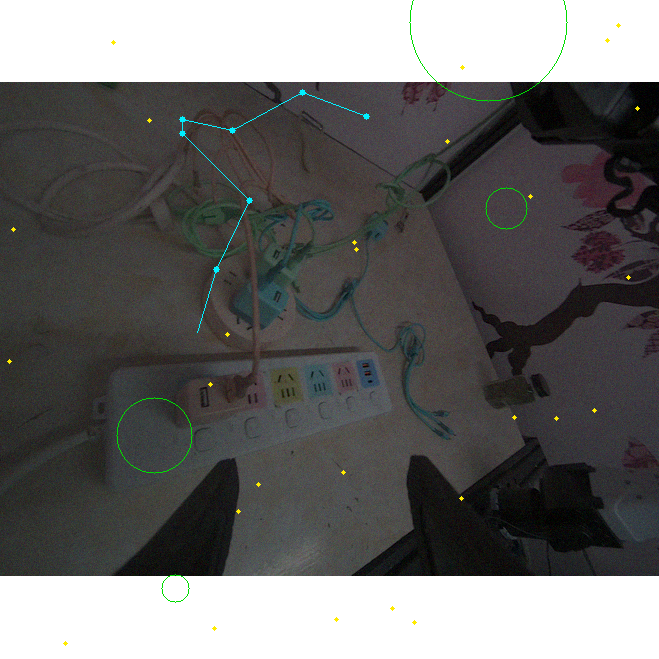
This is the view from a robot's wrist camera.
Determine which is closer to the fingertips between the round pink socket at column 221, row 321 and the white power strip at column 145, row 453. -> The white power strip
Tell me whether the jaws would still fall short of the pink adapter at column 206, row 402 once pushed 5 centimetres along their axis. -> Yes
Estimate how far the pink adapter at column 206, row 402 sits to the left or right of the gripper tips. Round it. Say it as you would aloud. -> Eight centimetres to the left
